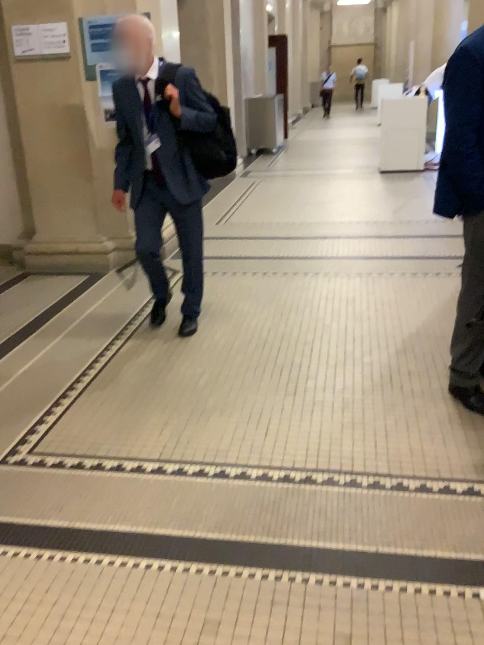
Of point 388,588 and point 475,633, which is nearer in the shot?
point 475,633

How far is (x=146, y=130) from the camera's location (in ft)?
11.0

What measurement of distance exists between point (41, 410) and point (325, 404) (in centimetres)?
130

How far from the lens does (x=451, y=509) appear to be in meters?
2.20

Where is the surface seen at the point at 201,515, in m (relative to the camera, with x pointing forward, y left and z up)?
(2.22, 0.14, -0.66)

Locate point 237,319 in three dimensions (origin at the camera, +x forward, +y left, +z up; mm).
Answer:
(3926, 27, 15)

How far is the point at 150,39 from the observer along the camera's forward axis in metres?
3.32

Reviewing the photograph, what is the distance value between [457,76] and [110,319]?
7.94 feet

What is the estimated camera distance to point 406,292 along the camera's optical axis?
4.34m

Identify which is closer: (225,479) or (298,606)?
(298,606)

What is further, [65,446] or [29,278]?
[29,278]

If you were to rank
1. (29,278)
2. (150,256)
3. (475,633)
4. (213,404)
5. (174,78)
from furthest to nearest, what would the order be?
(29,278)
(150,256)
(174,78)
(213,404)
(475,633)

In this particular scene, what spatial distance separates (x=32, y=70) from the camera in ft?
15.5

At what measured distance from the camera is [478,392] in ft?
9.24

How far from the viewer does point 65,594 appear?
189cm

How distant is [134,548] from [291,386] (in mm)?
1256

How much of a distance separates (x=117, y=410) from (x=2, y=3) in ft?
11.2

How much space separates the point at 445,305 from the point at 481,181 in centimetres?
167

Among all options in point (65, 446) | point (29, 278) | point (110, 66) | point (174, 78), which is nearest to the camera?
point (65, 446)

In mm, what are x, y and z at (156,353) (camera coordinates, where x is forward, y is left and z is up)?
(3512, 468, -167)

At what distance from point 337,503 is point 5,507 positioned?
1171mm

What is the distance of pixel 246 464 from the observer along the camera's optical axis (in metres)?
2.50

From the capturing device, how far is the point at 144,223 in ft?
11.8
